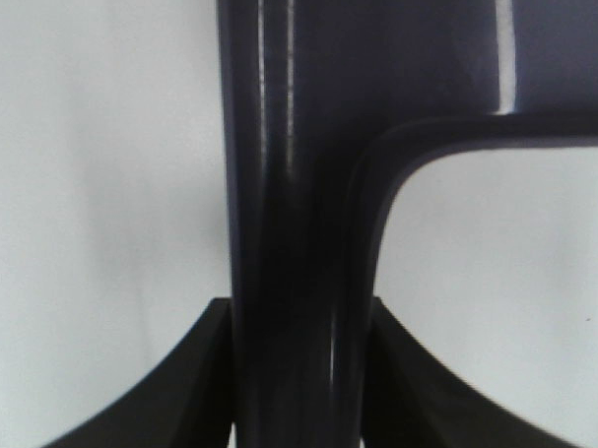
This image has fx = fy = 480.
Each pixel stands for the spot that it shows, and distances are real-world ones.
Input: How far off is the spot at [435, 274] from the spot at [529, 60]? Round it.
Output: Roughly 8 cm.
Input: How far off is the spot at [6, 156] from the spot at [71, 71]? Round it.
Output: Roughly 4 cm.
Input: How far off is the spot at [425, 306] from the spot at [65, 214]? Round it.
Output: Roughly 14 cm.
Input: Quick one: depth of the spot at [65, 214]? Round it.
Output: It's 17 cm away.
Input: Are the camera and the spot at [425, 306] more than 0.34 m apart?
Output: No.
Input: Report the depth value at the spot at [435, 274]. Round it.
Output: Estimated at 19 cm.
